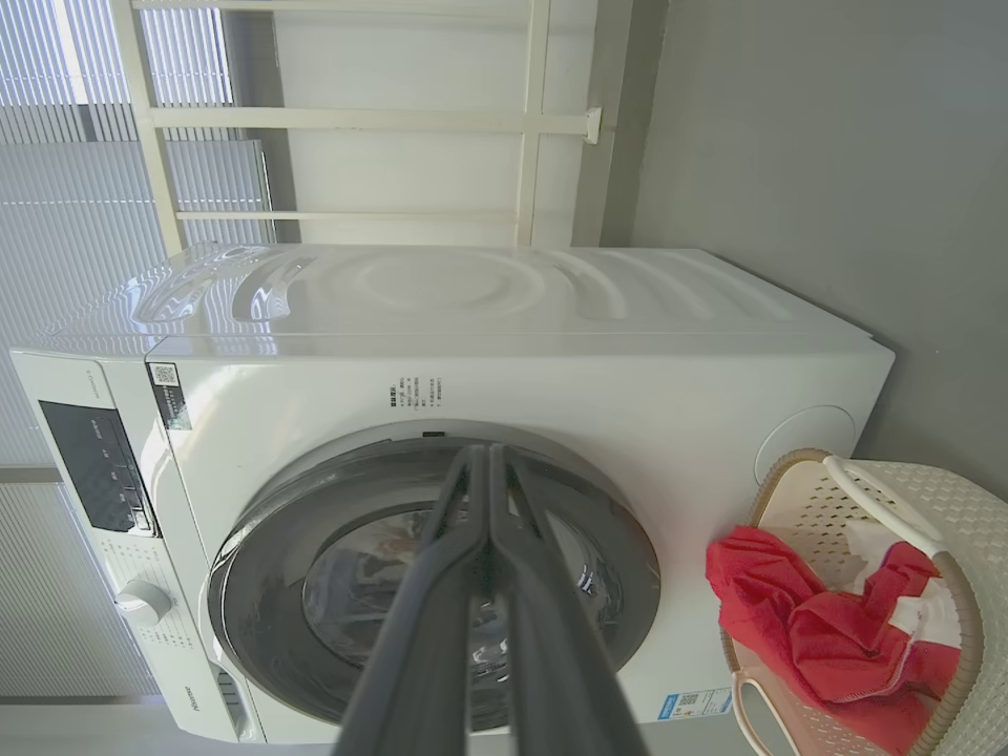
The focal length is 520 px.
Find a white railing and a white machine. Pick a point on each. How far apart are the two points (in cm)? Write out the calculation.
White railing: pixel (530, 122), depth ≈ 98.1 cm
White machine: pixel (265, 395), depth ≈ 41.2 cm
Offset in the image plane ≈ 57.2 cm
Depth offset = 98.1 - 41.2 = 56.9 cm
Distance = sqrt(offset in the image plane^2 + depth offset^2) = sqrt(57.2^2 + 56.9^2) = 80.7 cm
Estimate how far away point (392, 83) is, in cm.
97.3
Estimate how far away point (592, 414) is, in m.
0.44
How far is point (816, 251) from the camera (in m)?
0.56
